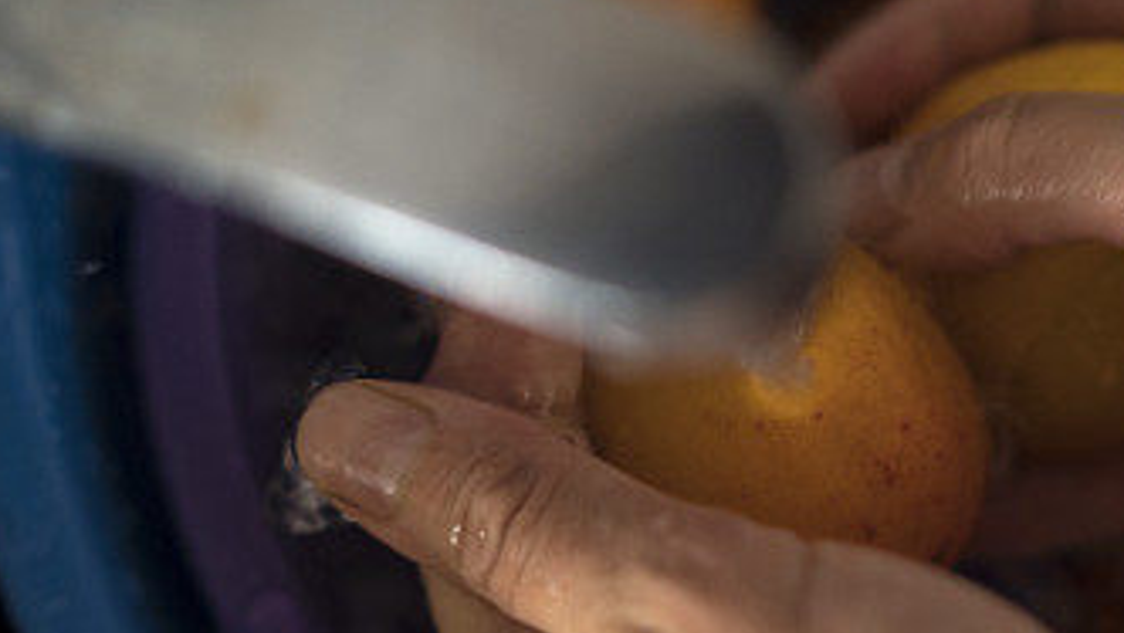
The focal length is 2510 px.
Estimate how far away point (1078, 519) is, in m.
0.363
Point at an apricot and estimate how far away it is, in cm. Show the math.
Pixel: (1078, 296)
Edge pixels: (1044, 49), (1101, 448)
Size in the image = sqrt((1101 - 1044)^2 + (448 - 49)^2) = 403 px
Actual size: about 5.2 cm
Depth = focal length * actual size / size in the image = 2510 * 5.2 / 403 = 32.4 cm
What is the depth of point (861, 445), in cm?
29.2
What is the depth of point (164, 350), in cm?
32.5
